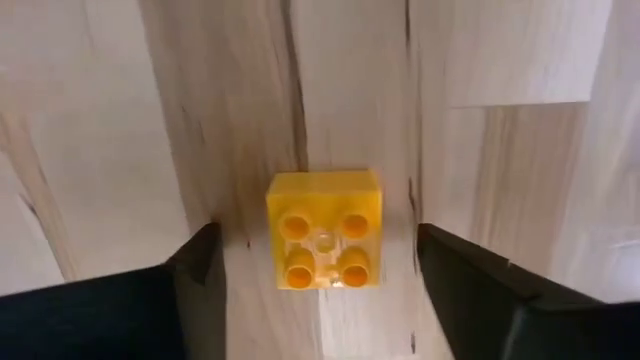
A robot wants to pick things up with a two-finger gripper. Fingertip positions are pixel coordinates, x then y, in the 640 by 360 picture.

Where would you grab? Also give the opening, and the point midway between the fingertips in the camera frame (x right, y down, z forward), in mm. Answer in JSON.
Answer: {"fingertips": [[241, 224], [409, 216]], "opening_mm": 55, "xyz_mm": [0, 13, 106]}

